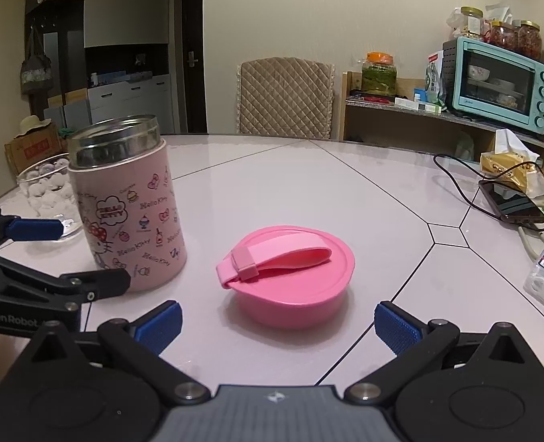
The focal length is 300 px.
> With the teal oven at [496, 81] as zero, what's the depth of the padded chair at [286, 98]? Round it.
41 cm
> Estimate the real-world distance between the teal oven at [496, 81] and pixel [410, 324]. Round it.
121 cm
> When you look at this picture and think about how far things are from the camera, which would you say is nearer, pixel [44, 187] or pixel [410, 324]?
Pixel [410, 324]
> What is the distance between the camera and pixel [356, 299]? Round it.
22 cm
> Tell me the distance from the viewpoint to pixel [129, 171]. Round it.
19 cm
> Any idea how far pixel [135, 124] is from the padded chair at [286, 98]? Round it.
113 cm
> Assess if pixel [164, 283] is at a larger distance from the camera than pixel [216, 105].
Nope
